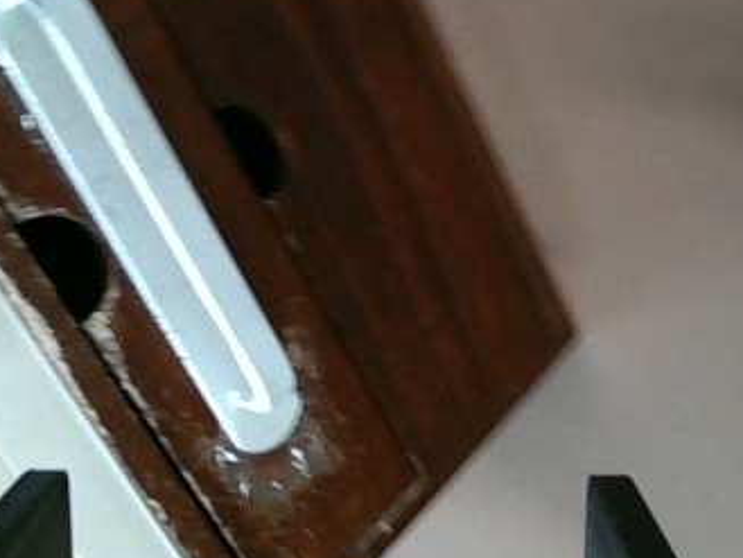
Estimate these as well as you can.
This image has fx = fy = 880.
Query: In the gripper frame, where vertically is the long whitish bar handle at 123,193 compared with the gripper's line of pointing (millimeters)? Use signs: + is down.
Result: -18
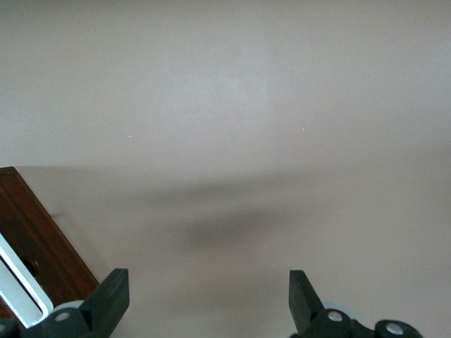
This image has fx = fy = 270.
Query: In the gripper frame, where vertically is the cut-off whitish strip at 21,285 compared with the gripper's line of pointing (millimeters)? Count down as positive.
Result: +150
